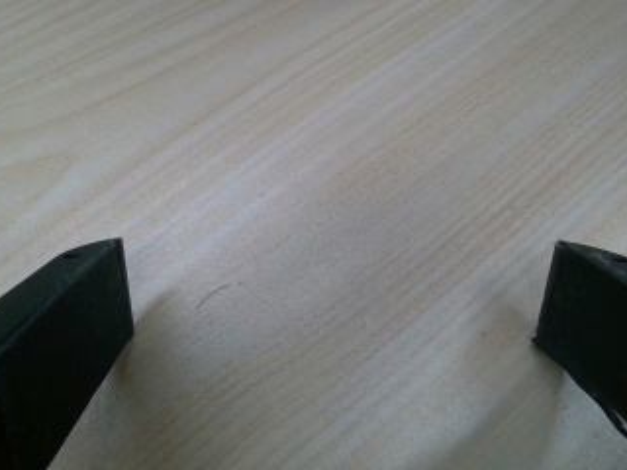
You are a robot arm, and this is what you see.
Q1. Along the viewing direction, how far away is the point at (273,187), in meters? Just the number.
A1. 0.115

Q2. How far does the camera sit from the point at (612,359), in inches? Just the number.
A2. 2.8

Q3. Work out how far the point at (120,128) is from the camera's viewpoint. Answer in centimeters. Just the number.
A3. 12.2

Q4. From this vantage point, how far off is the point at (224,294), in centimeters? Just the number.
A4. 10.1

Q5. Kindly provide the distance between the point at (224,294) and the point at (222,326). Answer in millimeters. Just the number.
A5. 8

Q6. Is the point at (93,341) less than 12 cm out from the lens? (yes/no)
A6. Yes

